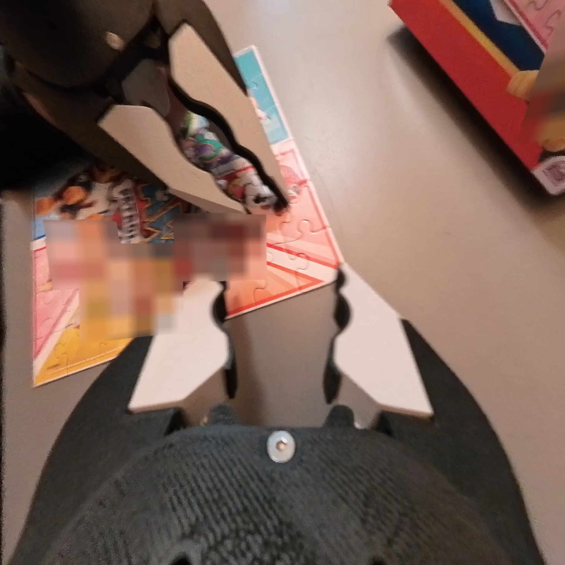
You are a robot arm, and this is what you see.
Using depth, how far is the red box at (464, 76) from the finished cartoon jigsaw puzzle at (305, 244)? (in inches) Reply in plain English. Close to 5.5 inches.
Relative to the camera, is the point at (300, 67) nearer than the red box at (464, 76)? Nope.
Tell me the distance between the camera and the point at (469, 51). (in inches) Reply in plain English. It's 5.5 inches away.
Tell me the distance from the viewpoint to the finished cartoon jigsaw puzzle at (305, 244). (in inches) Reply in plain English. It's 6.6 inches away.
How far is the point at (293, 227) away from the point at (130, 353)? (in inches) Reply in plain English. I'd say 5.1 inches.
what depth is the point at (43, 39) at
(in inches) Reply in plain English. It's roughly 4.1 inches from the lens.
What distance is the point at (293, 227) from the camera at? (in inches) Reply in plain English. 6.8 inches.
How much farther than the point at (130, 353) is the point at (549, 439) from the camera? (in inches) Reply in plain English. By about 1.5 inches.
